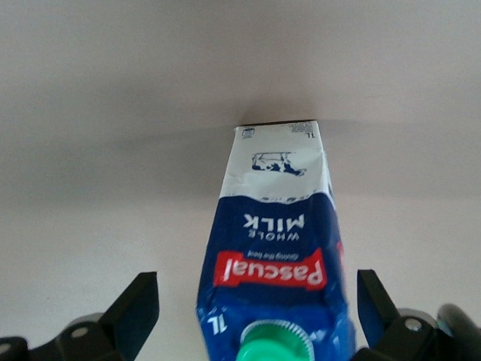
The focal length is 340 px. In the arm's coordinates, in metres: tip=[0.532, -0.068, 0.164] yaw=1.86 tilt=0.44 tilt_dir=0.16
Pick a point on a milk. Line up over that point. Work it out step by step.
Milk: pixel (276, 231)
Spot straight below the gripper: (268, 188)
Gap right in the image ~ 0.007 m
Gap up in the image ~ -0.004 m
Image right, in the arm's axes = (cos(yaw), sin(yaw)) = (cos(1.86), sin(1.86)) = (-0.285, 0.958)
Image up, in the arm's axes = (-sin(yaw), cos(yaw)) = (-0.958, -0.285)
Move = gap right * image right + gap up * image up = 0.007 * (-0.285, 0.958) + (-0.004) * (-0.958, -0.285) = (0.002, 0.008) m
New position = tip + move = (0.532, -0.068) + (0.002, 0.008) = (0.534, -0.060) m
Distance to move = sqrt(0.002**2 + 0.008**2) = 0.008 m
Lined up before the move (within 0.02 m)? 0.008 < 0.02, so yes
